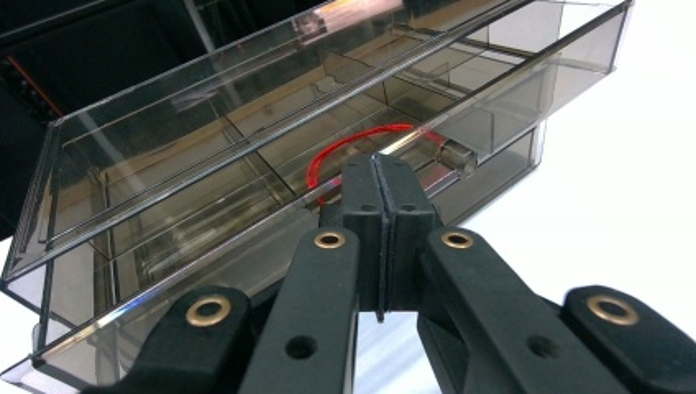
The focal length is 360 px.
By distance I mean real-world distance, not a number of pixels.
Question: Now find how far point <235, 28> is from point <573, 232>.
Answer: 177.9 cm

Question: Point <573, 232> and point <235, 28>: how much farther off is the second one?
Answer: 145.5 cm

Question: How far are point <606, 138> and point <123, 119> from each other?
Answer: 29.8 cm

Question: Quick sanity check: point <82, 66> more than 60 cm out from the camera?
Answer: yes

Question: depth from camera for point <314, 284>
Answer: 6.3 cm

